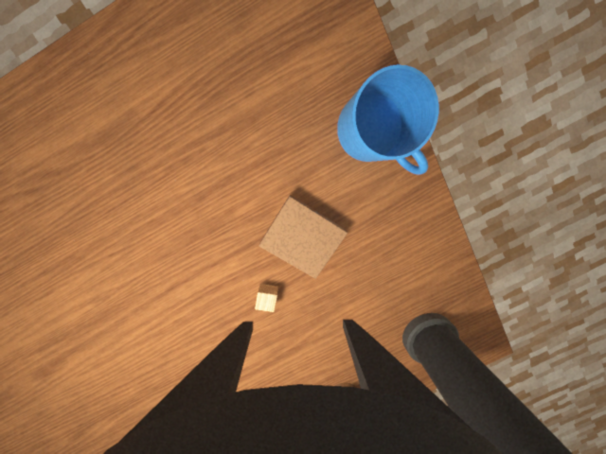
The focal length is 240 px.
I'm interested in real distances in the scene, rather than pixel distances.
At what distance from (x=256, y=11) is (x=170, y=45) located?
0.376ft

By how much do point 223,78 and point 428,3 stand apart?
3.301 feet

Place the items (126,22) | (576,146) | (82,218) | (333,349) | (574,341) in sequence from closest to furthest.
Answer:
1. (126,22)
2. (82,218)
3. (333,349)
4. (576,146)
5. (574,341)

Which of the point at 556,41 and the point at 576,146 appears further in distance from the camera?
the point at 576,146

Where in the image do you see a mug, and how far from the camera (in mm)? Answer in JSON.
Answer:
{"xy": [390, 117], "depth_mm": 332}

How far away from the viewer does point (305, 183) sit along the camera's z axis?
352 millimetres

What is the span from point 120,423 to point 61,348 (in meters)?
0.174

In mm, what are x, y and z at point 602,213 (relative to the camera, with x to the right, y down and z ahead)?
(1365, -63, 1103)

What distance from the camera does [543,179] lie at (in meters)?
1.053

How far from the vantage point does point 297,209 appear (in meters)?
0.333

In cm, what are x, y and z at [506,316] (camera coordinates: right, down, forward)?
(101.5, 44.7, 121.0)

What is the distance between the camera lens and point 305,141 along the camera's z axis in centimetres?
33.8

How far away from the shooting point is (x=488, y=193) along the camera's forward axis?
1.057 m

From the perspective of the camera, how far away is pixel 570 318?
4.037 feet

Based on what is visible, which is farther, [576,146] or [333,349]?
[576,146]

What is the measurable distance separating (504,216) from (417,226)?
101.5 centimetres

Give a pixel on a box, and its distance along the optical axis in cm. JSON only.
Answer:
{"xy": [302, 236], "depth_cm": 34.3}

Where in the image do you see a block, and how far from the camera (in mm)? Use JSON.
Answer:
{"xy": [266, 298], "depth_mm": 360}

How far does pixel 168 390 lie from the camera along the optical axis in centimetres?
42.5

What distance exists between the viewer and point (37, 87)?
1.010ft
